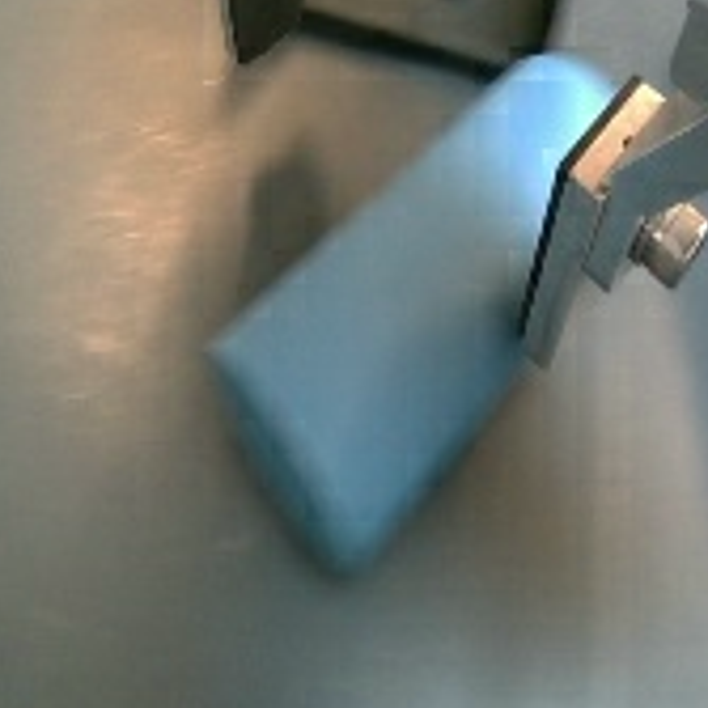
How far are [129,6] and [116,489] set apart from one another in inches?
4.57

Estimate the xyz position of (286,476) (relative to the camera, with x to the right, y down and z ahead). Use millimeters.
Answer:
(-13, 17, 125)

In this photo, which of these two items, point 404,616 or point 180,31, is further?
point 180,31

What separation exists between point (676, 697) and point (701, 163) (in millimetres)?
81

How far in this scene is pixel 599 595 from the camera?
136mm

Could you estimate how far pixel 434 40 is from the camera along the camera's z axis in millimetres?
188

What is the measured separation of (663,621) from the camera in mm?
135

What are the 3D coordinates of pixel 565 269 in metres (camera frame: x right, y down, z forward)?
(0.040, -0.012, 0.123)

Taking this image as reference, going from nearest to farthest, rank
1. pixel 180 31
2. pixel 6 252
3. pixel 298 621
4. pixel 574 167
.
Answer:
pixel 574 167 < pixel 298 621 < pixel 6 252 < pixel 180 31

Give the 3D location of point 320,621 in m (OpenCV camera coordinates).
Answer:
(-0.007, 0.039, 0.131)

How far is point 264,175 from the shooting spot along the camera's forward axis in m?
0.173

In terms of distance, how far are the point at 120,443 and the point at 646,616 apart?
112 millimetres

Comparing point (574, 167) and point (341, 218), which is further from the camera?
point (341, 218)

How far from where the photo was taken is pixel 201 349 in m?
0.152

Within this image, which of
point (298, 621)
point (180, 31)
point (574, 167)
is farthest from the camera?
point (180, 31)

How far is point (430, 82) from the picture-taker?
0.190 meters

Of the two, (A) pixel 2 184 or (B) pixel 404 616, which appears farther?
(A) pixel 2 184

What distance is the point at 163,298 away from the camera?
15.6 centimetres

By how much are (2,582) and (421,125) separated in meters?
0.130

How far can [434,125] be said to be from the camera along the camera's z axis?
0.184 metres

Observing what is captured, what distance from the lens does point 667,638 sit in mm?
134

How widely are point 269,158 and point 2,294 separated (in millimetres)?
69

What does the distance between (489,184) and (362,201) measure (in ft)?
0.138
